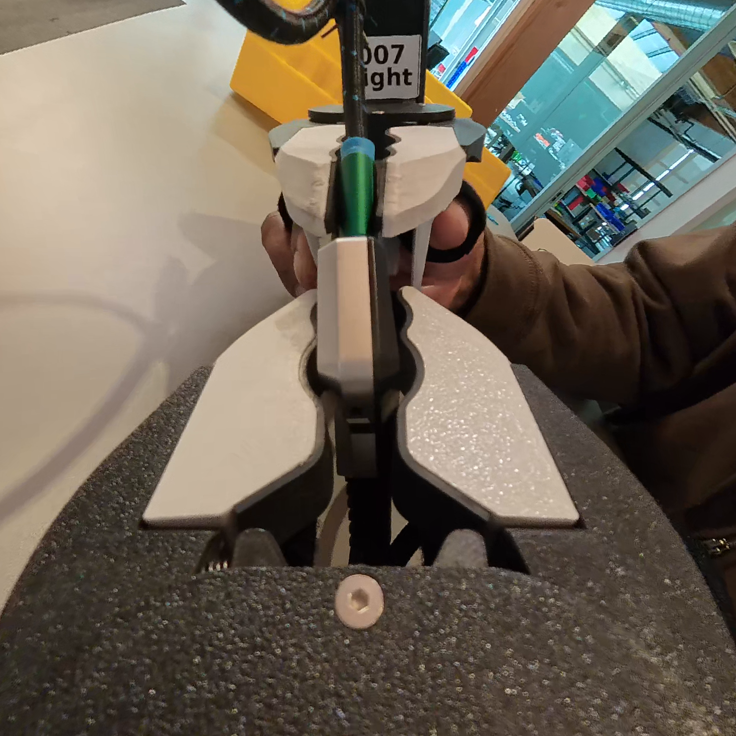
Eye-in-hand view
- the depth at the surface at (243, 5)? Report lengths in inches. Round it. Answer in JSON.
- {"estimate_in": 3}
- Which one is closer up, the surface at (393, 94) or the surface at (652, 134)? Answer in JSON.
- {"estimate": "surface at (393, 94)"}
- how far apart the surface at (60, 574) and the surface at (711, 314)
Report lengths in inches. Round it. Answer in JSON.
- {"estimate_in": 17}
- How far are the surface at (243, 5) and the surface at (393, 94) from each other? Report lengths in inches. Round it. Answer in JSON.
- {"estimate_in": 6}
